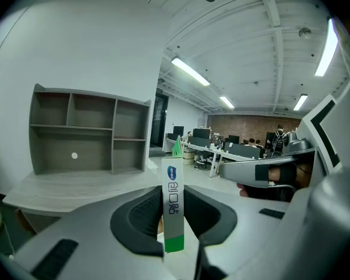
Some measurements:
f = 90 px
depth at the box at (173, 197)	9.6 cm
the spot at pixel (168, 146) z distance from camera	405.5 cm
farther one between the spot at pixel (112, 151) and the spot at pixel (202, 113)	The spot at pixel (202, 113)
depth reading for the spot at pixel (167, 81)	254.9 cm
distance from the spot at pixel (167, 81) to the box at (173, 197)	310.5 cm
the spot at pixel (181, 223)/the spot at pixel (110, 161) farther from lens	The spot at pixel (110, 161)
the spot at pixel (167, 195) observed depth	9.6 cm
